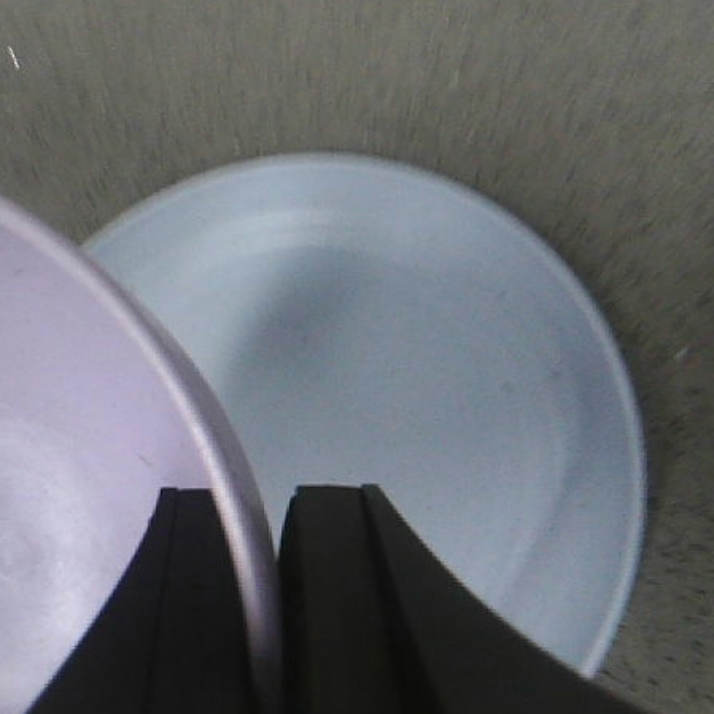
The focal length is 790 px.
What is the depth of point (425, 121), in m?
0.337
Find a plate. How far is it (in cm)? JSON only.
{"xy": [384, 333], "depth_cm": 28.6}
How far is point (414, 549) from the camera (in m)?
0.096
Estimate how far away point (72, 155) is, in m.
0.381
